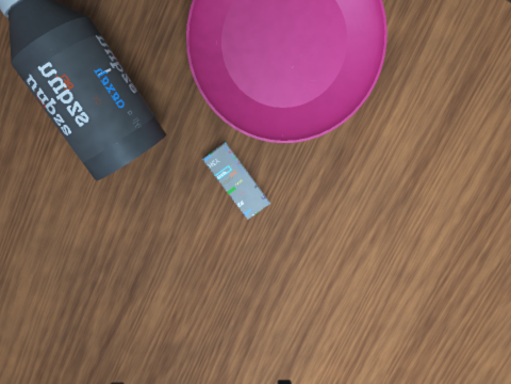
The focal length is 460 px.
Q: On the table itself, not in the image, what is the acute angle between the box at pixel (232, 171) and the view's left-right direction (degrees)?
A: 55°
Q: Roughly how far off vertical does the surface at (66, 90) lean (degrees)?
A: 82°
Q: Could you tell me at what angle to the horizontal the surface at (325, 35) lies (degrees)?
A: 0°
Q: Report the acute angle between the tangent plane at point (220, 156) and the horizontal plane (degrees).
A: 1°
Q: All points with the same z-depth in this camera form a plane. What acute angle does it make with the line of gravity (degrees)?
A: 74°
